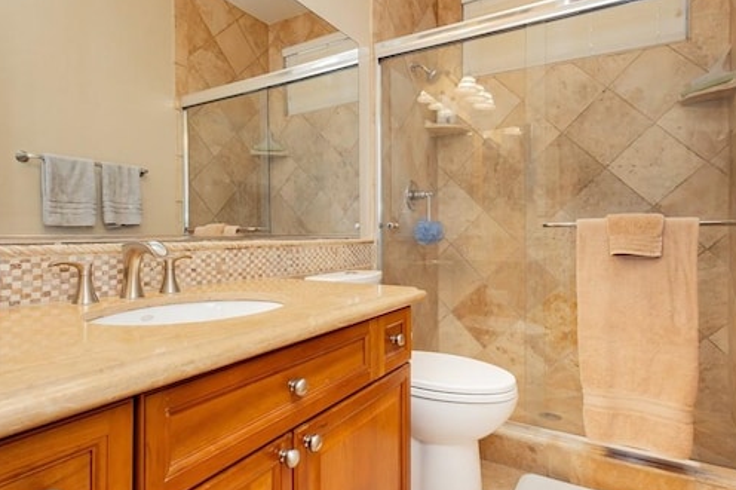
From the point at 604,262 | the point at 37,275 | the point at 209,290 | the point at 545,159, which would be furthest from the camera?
the point at 545,159

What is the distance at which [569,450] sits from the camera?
1.73m

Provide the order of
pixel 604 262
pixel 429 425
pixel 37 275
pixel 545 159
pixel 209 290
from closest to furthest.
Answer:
1. pixel 37 275
2. pixel 209 290
3. pixel 429 425
4. pixel 604 262
5. pixel 545 159

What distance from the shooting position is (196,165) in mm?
1322

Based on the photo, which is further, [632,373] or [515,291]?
[515,291]

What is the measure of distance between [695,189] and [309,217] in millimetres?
1686

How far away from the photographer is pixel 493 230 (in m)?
2.33

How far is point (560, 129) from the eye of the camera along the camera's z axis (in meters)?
2.22

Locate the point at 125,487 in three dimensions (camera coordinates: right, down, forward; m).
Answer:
(-0.28, 0.28, 0.52)

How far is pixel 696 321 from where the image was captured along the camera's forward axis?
5.20ft

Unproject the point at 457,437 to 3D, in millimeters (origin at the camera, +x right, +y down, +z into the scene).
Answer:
(274, 591, 1434)

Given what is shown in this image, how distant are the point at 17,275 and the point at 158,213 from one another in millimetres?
383

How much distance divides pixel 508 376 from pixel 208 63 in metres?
1.34

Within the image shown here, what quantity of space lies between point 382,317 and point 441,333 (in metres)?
1.51

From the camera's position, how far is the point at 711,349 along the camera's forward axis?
6.51 feet

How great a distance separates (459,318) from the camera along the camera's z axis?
2476mm

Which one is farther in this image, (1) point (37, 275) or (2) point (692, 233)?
(2) point (692, 233)

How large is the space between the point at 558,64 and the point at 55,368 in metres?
2.28

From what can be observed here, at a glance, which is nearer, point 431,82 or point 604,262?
point 604,262

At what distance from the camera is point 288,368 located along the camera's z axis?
77 cm

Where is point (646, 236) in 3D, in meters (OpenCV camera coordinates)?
(0.97, -0.03, 1.63)

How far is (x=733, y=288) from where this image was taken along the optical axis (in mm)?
1933

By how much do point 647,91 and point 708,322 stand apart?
105cm
